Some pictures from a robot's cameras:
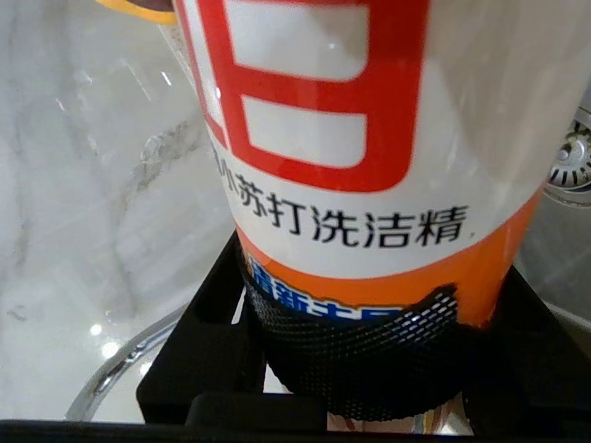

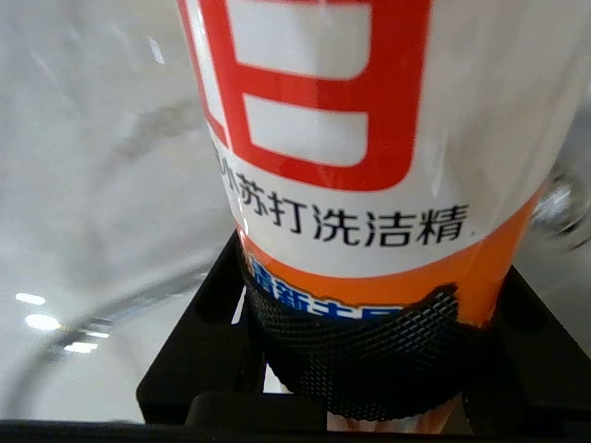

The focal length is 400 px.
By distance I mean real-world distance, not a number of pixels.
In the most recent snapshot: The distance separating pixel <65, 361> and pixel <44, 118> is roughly 269 mm.
